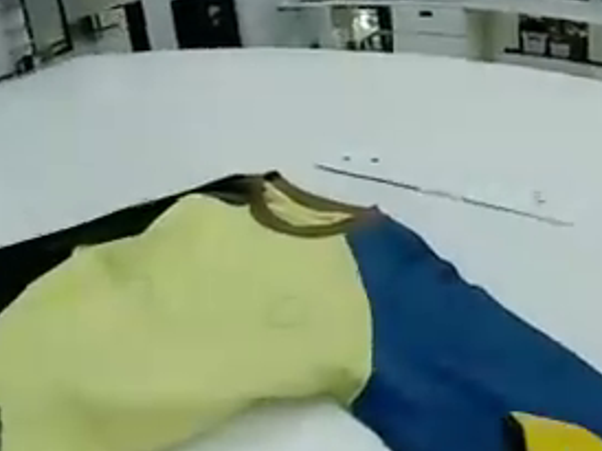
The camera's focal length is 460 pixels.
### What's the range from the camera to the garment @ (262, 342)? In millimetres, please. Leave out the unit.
292

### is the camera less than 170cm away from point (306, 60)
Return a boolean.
True

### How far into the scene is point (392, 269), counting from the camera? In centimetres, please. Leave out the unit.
35.9

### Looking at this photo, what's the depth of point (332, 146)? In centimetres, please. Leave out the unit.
59.2

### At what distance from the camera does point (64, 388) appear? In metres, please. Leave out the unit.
0.232

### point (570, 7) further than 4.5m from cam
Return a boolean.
False

